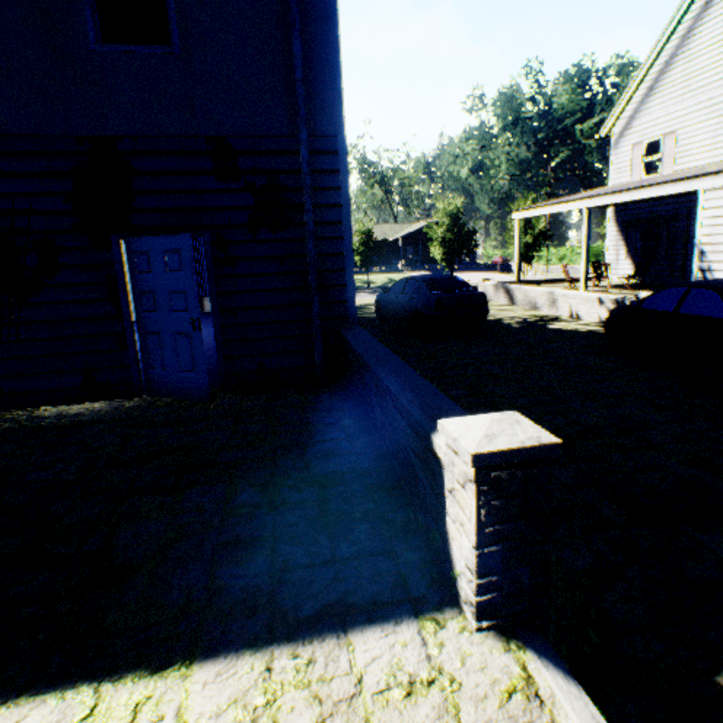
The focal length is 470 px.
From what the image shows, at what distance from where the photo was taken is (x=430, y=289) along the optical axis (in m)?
13.1

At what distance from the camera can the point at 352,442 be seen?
4761 millimetres

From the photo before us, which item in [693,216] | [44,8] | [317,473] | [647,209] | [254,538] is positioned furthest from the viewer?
[647,209]

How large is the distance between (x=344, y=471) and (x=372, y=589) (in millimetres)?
1505

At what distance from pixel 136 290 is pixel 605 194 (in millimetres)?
14748

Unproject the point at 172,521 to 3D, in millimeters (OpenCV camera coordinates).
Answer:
(-1388, 1174, 3532)

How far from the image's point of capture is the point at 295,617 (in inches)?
99.5

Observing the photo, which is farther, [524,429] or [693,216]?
[693,216]

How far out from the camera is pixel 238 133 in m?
6.26

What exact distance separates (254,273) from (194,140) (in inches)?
73.8

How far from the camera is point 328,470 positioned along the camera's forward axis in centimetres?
419

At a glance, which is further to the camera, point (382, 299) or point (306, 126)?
point (382, 299)

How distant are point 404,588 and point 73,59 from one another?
701 centimetres

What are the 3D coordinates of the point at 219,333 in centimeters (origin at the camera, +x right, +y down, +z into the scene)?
(-203, -41, 676)

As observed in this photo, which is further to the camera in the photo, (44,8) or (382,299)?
(382,299)

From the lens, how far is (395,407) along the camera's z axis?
382 cm

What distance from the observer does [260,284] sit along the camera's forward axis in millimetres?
6731

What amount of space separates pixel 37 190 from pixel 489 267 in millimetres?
62074

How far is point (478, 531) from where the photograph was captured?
7.27 feet

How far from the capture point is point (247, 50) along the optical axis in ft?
19.9

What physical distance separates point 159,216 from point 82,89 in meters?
1.71

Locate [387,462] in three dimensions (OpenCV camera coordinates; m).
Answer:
(0.24, 0.92, 4.26)

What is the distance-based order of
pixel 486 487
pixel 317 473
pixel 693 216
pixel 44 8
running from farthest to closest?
pixel 693 216 > pixel 44 8 > pixel 317 473 > pixel 486 487
